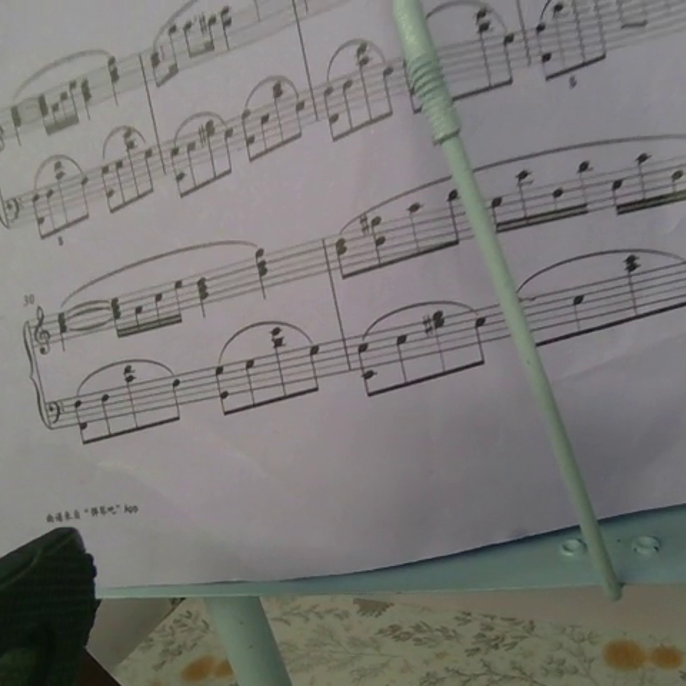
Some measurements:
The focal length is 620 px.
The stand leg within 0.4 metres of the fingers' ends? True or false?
true
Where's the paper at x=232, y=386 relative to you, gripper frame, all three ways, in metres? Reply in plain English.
The move is 0.034 metres left, 0.012 metres up and 0.036 metres forward.
